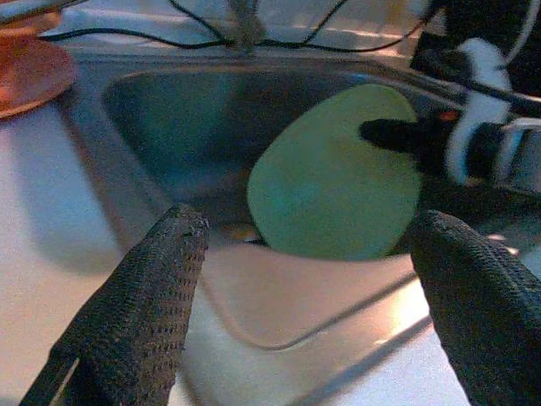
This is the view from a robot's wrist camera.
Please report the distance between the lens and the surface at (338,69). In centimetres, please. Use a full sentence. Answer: The surface at (338,69) appears at a camera distance of 55.8 cm.
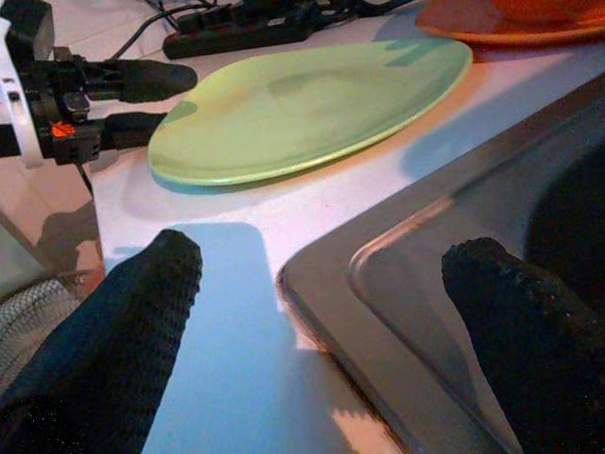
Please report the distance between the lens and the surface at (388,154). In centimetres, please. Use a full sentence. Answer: The surface at (388,154) appears at a camera distance of 20.3 cm.
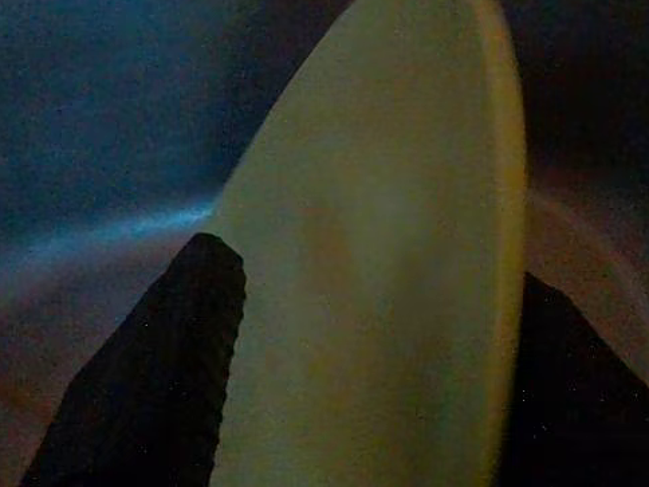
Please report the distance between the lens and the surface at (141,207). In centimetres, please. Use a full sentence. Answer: The surface at (141,207) appears at a camera distance of 30.9 cm.
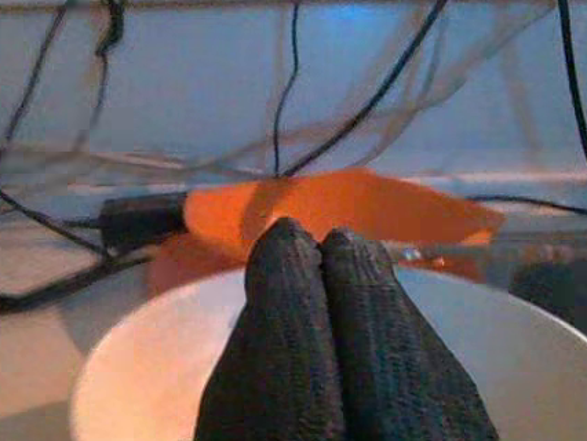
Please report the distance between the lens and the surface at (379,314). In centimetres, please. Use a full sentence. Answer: The surface at (379,314) appears at a camera distance of 7.0 cm.
